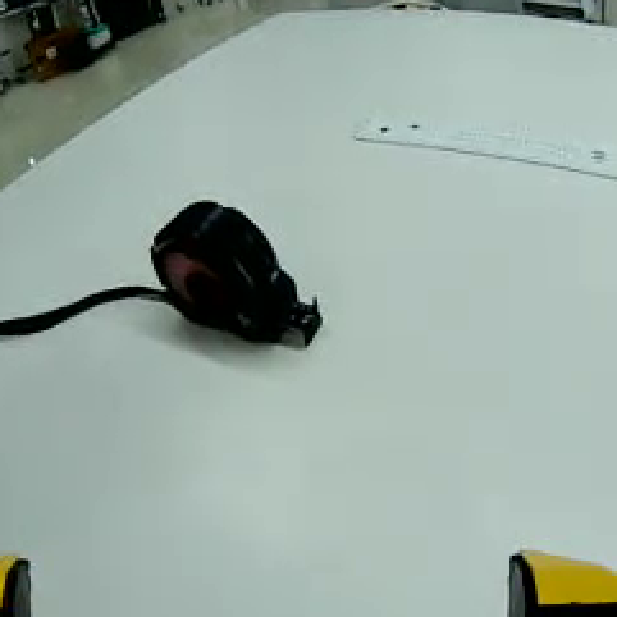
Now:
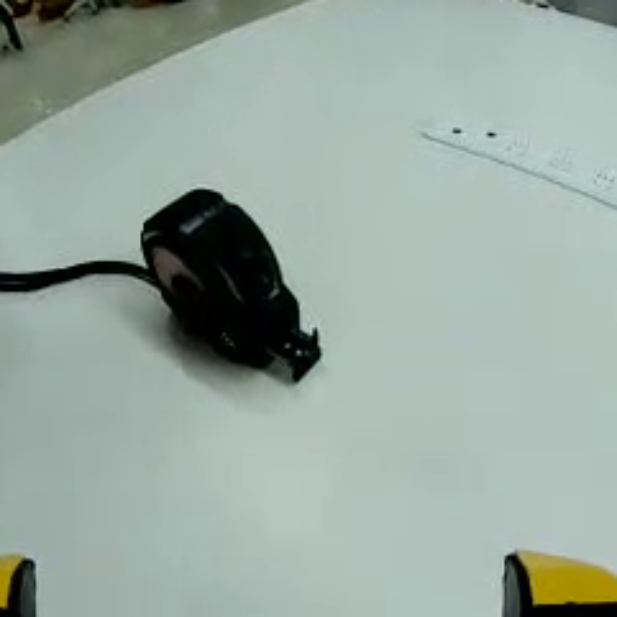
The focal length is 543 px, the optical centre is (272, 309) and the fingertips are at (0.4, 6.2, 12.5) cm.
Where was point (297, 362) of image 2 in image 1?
[305, 328]
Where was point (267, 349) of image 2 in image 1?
[279, 322]
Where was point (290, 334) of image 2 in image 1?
[293, 307]
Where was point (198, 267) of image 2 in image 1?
[211, 261]
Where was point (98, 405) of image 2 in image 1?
[139, 404]
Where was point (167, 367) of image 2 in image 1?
[191, 360]
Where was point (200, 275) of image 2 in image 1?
[214, 267]
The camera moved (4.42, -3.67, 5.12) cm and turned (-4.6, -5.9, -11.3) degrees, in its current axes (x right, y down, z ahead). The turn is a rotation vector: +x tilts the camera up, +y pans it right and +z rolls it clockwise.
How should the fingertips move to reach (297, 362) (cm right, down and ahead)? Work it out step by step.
Match in image 1: (305, 328)
Lens distortion: small
Corrected for the turn = (305, 328) rotated by (4.6, 5.9, 11.3) degrees = (361, 296)
Disparity in y = 296 - 362 = -66 px
Pixels from centre = 296 - 309 = -13 px
Depth = (focal length * move down - pixels from centre * move ahead) / disparity = (543 * (-3.67) - (-13) * 5.12) / (-66) = (-1992.81 - (-66.56)) / (-66) = -1926.25 / (-66) = 29.2 cm
Right of the camera = (x - centre x) * depth / focal length = (297 - 272) * 29.2 / 543 = 1.3 cm
Down from the camera = (y - centre y) * depth / focal length = (362 - 309) * 29.2 / 543 = 2.9 cm
From the fingertips = (right, down, depth) - fingertips = (1.3, 2.9, 29.2) - (0.4, 6.2, 12.5) = (0.9, -3.3, 16.7) cm
Would the fingertips close on that exact spot? no
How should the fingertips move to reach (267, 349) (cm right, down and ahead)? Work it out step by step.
Match in image 1: (279, 322)
Lens distortion: small
Corrected for the turn = (279, 322) rotated by (4.6, 5.9, 11.3) degrees = (337, 285)
Disparity in x = 337 - 267 = 70 px
Pixels from centre = 337 - 272 = 65 px
Depth = (focal length * move right - pixels from centre * move ahead) / disparity = (543 * 4.42 - 65 * 5.12) / 70 = (2400.06 - 332.8) / 70 = 2067.26 / 70 = 29.5 cm
Right of the camera = (x - centre x) * depth / focal length = (267 - 272) * 29.5 / 543 = -0.3 cm
Down from the camera = (y - centre y) * depth / focal length = (349 - 309) * 29.5 / 543 = 2.2 cm
From the fingertips = (right, down, depth) - fingertips = (-0.3, 2.2, 29.5) - (0.4, 6.2, 12.5) = (-0.7, -4.0, 17.0) cm
Would the fingertips close on that exact spot? no
